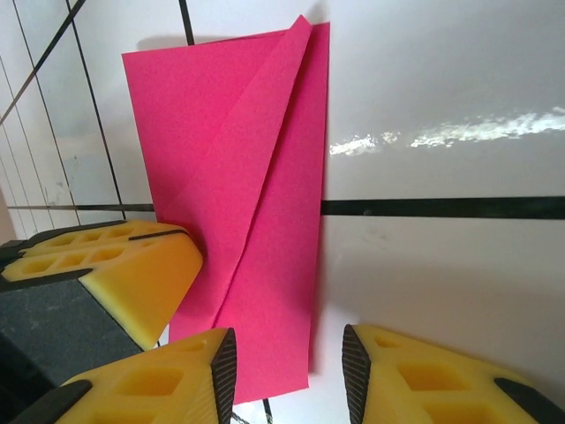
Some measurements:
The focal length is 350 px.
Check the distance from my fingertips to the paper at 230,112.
Distance is 0.07m.
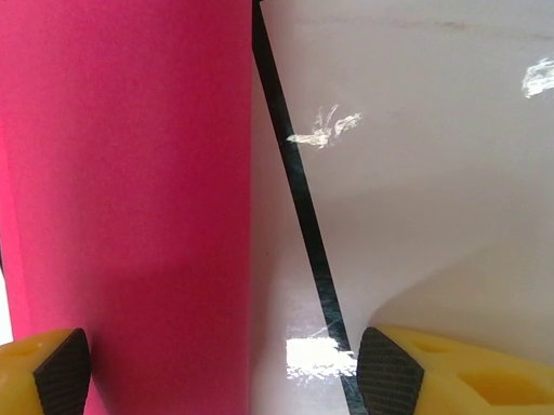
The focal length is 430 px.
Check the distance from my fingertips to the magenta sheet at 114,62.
Distance is 0.06m.
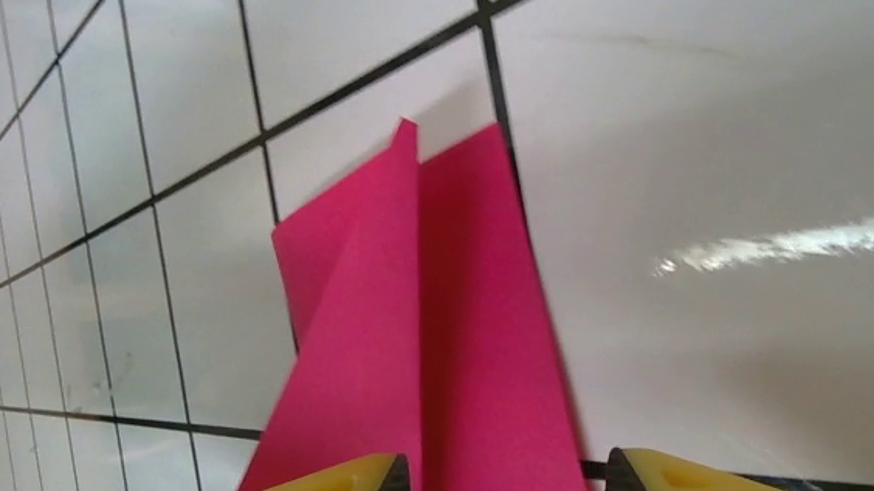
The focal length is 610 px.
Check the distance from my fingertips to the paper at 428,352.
Distance is 0.06m.
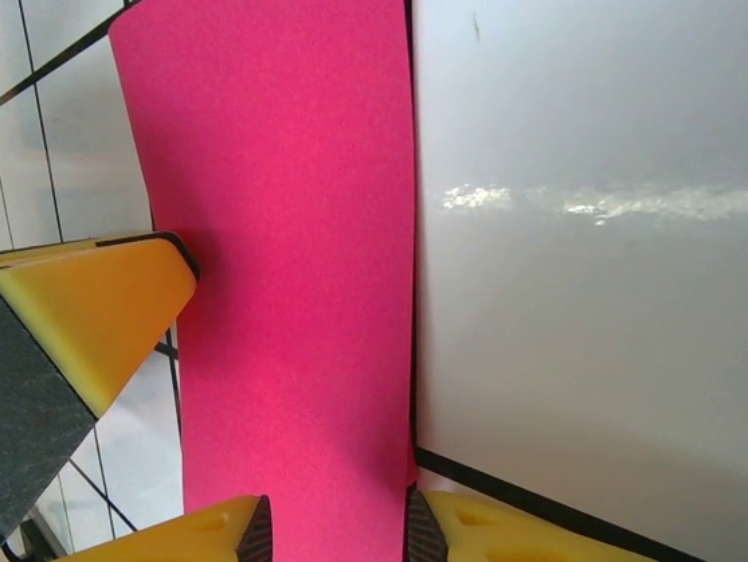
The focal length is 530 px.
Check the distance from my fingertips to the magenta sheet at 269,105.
Distance is 0.08m.
